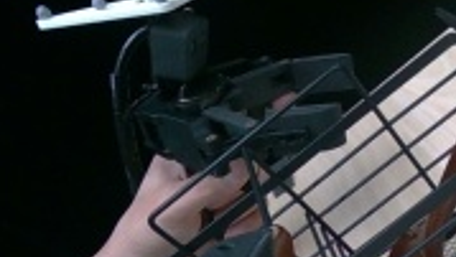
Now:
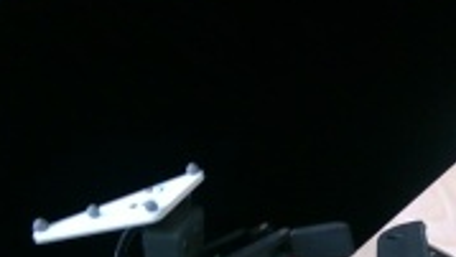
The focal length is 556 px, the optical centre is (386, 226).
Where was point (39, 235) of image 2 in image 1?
[44, 22]
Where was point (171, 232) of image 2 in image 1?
[179, 31]
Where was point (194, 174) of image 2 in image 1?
out of view
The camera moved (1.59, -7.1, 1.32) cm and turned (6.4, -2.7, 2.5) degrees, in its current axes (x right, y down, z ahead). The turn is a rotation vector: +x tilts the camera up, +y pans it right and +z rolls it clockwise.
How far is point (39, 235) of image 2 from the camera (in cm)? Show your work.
Match in image 1: (44, 22)
Lens distortion: small
Without the rotation = (44, 22) rotated by (-6.4, 2.7, -2.5) degrees = (82, 108)
Disparity in y = 108 − 235 = -127 px
Pixels from centre = 108 − 226 = -118 px
Depth = (focal length × move down − pixels from centre × move ahead) / disparity = (556 × (-7.1) − (-118) × 1.32) / (-127) = (-3947.6 − (-155.76)) / (-127) = -3791.84 / (-127) = 29.9 cm
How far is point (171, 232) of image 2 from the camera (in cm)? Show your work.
Match in image 1: (179, 31)
Lens distortion: small
Without the rotation = (179, 31) rotated by (-6.4, 2.7, -2.5) degrees = (208, 109)
Disparity in y = 109 − 232 = -123 px
Pixels from centre = 109 − 226 = -117 px
Depth = (focal length × move down − pixels from centre × move ahead) / disparity = (556 × (-7.1) − (-117) × 1.32) / (-123) = (-3947.6 − (-154.44)) / (-123) = -3793.16 / (-123) = 30.8 cm
